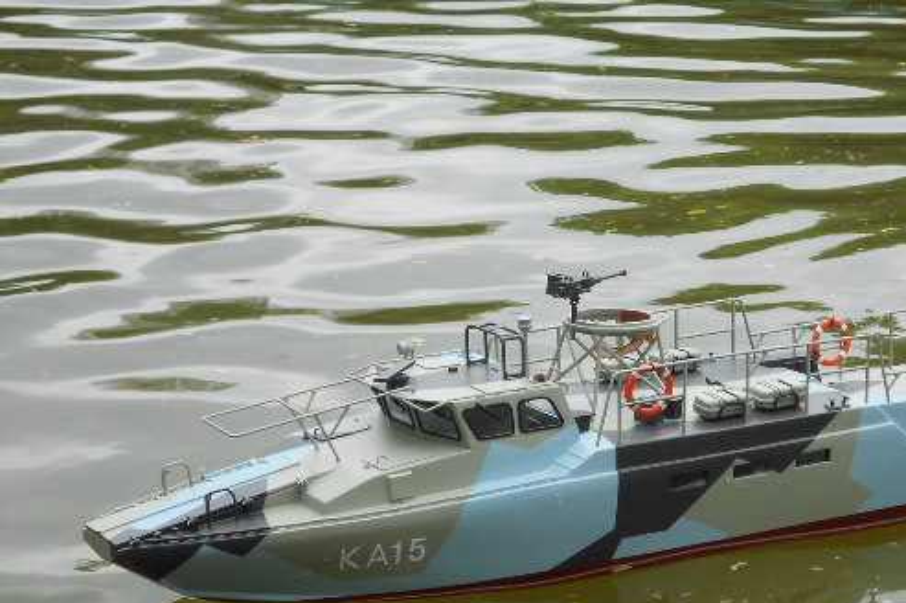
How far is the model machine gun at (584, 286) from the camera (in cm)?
294.5
